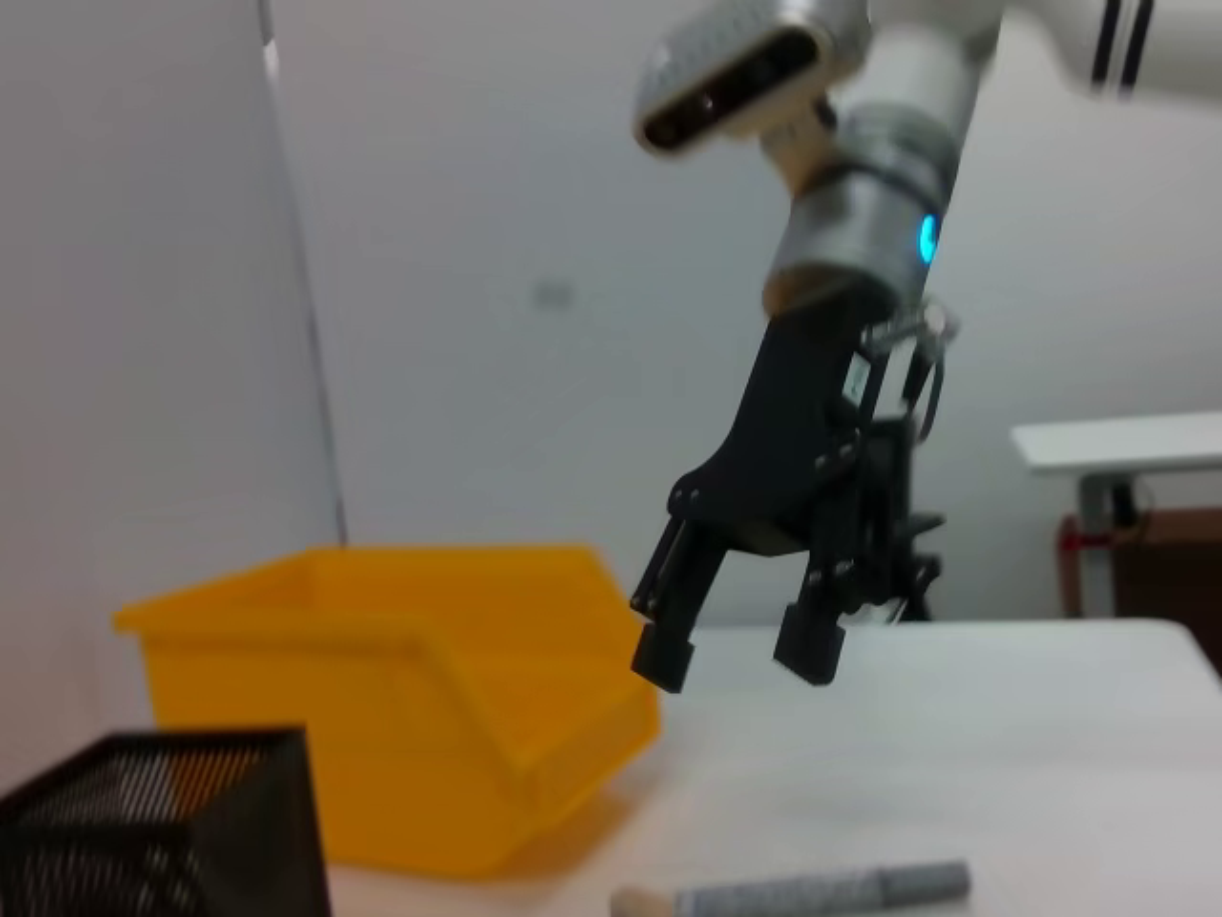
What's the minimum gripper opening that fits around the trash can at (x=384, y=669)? 23.5 centimeters
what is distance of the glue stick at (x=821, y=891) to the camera 43.3 centimeters
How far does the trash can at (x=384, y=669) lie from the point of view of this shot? 47.7 centimeters
